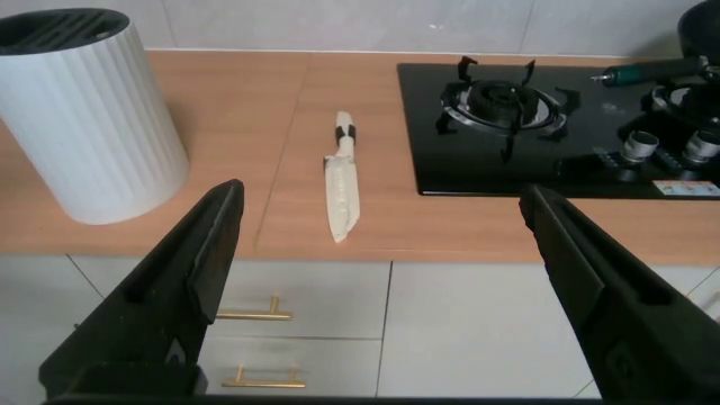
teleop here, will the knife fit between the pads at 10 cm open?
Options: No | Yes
Yes

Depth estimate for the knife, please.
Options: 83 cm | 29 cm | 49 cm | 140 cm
49 cm

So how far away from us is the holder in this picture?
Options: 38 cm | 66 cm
38 cm

